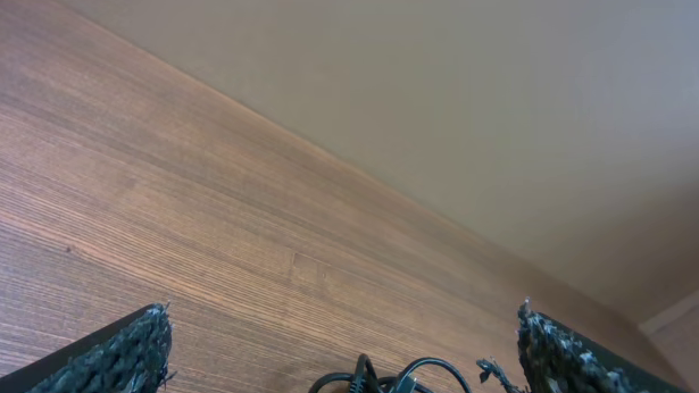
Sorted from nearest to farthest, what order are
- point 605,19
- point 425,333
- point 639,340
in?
point 425,333
point 605,19
point 639,340

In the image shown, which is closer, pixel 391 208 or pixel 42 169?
pixel 42 169

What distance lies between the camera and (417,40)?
0.543 m

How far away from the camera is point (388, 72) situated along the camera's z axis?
56.6 cm

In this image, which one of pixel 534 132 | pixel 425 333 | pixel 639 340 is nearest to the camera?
pixel 425 333

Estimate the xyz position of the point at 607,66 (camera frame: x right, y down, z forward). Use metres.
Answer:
(0.406, -0.205, 0.573)

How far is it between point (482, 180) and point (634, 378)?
0.649m

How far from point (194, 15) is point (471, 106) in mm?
437

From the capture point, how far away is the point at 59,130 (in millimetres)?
325

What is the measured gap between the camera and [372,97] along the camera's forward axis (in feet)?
1.922

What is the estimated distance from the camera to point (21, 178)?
0.881ft

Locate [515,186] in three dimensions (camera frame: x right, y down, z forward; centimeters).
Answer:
(31.1, -1.8, 68.9)

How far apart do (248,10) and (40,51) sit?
0.813 feet

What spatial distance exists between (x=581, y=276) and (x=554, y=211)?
0.718 feet

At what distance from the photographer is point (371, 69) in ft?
1.846

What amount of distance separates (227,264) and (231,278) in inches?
0.65

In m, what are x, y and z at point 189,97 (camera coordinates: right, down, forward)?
(-0.218, -0.135, 0.500)

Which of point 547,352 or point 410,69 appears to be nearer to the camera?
point 547,352

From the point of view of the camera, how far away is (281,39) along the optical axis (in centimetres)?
53.5

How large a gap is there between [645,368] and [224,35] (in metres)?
0.972

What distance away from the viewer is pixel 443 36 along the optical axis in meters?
0.541

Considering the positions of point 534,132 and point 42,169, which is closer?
point 42,169

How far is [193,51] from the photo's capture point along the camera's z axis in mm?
539
